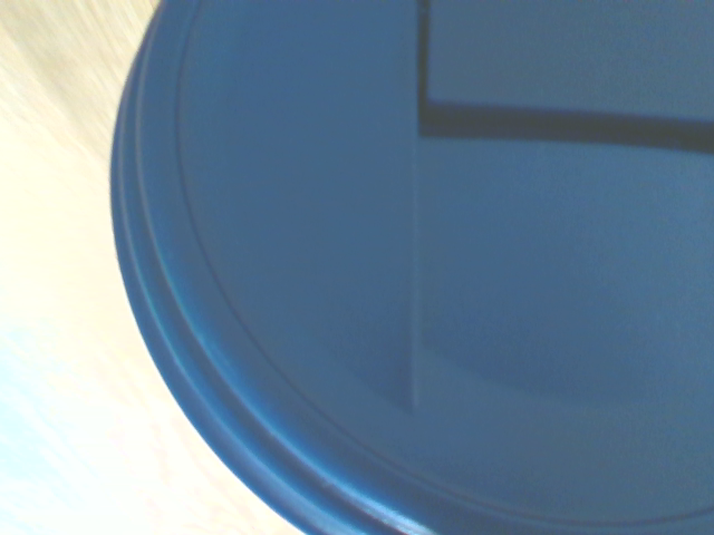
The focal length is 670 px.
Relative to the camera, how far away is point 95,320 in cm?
35.0

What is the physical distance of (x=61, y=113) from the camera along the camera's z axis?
29.6 cm

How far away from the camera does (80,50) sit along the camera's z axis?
285 mm
